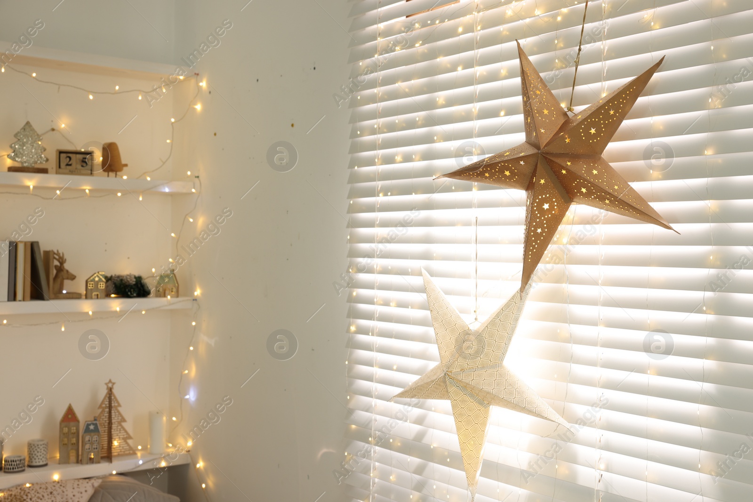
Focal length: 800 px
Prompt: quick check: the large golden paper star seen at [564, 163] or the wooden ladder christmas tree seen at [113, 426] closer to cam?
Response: the large golden paper star

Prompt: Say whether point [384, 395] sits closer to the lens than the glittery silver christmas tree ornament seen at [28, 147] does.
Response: yep

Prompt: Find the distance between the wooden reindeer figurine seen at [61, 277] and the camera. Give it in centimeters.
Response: 270.1 centimeters

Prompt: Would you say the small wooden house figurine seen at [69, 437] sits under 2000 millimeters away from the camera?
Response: nope

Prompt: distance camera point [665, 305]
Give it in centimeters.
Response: 172.2 centimeters

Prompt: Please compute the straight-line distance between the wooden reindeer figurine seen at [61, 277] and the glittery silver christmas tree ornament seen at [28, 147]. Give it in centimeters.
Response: 44.2 centimeters

